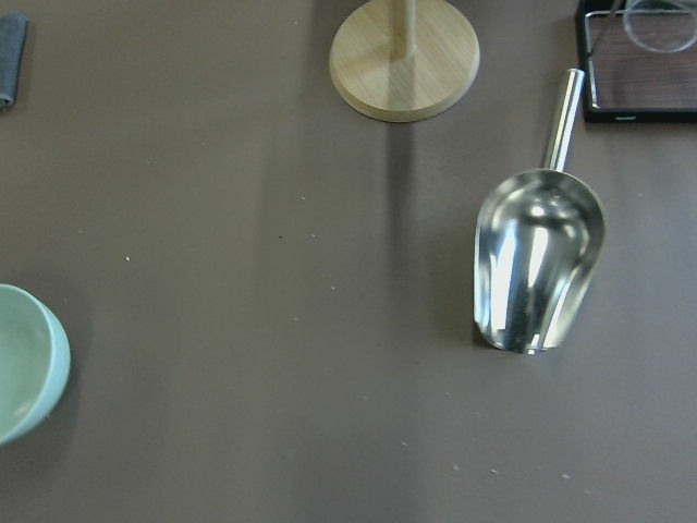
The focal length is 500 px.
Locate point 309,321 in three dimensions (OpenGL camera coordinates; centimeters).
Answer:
(-3.5, -5.6, -44.8)

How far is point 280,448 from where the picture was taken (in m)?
0.414

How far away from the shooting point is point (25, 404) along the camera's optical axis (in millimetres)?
429

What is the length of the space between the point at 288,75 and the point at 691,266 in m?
0.434

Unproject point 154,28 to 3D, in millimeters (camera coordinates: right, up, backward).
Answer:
(-220, 261, -566)

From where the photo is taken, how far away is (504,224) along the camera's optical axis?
434mm

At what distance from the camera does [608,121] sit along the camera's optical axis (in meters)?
0.500

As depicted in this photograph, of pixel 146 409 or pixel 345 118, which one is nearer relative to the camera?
pixel 146 409

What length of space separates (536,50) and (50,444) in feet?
1.968

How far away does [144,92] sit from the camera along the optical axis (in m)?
0.538

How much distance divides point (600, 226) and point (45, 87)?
1.906ft

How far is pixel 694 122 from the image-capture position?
49.7cm

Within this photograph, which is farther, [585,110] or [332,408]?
[585,110]

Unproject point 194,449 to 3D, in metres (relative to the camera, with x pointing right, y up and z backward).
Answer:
(-0.128, -0.157, -0.416)

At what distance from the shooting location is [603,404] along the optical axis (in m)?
0.415

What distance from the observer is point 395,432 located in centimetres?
41.4

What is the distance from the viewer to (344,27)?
53.7 centimetres

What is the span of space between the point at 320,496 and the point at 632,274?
0.332 metres

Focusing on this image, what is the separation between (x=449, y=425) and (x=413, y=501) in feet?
0.215

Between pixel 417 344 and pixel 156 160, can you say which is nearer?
pixel 417 344

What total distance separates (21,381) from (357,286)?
30.6 cm
